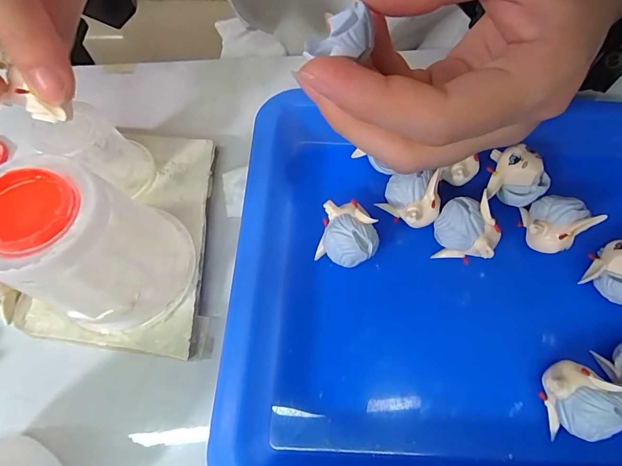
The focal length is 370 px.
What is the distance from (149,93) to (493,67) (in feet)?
0.62

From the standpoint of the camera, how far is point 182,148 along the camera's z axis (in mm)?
197

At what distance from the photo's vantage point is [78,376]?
169mm

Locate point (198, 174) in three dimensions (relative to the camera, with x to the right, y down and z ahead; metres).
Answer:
(-0.055, -0.029, 0.190)

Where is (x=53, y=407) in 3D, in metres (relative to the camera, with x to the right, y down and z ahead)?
(-0.105, 0.072, 0.163)

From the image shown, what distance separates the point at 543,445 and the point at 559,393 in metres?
0.03

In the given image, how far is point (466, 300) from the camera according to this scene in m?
0.16

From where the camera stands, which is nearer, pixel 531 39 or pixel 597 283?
pixel 531 39

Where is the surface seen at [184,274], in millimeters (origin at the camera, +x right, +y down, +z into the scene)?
(-55, 18, 171)

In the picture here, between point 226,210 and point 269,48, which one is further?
point 269,48

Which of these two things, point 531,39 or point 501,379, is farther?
point 501,379

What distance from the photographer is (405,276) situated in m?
0.17

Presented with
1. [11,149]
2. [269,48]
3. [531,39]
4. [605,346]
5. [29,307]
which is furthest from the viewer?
[269,48]

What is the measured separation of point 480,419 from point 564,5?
0.15m

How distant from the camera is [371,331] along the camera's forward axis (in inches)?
6.46

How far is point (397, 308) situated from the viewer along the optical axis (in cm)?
16.7

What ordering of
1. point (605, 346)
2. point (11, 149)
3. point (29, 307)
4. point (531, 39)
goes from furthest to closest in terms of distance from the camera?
point (11, 149), point (29, 307), point (605, 346), point (531, 39)

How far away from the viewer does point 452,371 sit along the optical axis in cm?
15.4

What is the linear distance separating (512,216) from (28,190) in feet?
0.62

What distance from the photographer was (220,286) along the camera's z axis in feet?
0.59

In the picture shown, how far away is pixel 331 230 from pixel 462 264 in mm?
62

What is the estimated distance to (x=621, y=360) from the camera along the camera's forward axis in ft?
0.46

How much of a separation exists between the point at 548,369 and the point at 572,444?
0.03 m
